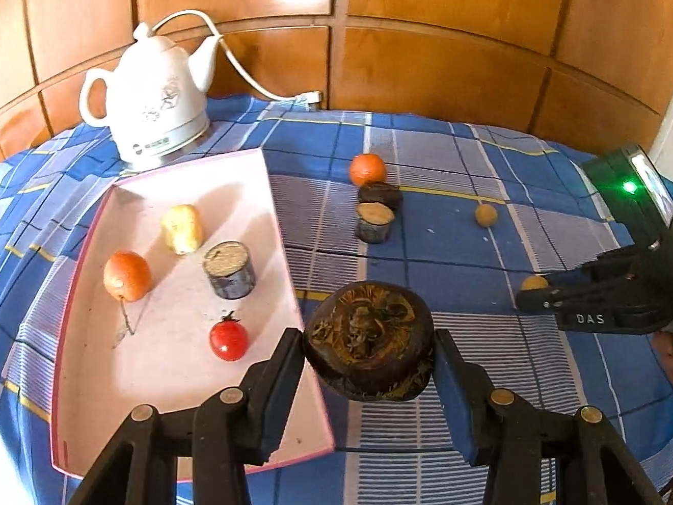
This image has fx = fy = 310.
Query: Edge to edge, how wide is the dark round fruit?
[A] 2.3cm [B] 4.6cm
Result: [B]
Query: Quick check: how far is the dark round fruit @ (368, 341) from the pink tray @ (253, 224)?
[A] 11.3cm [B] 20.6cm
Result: [B]
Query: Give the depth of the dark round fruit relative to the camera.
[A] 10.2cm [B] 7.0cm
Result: [A]
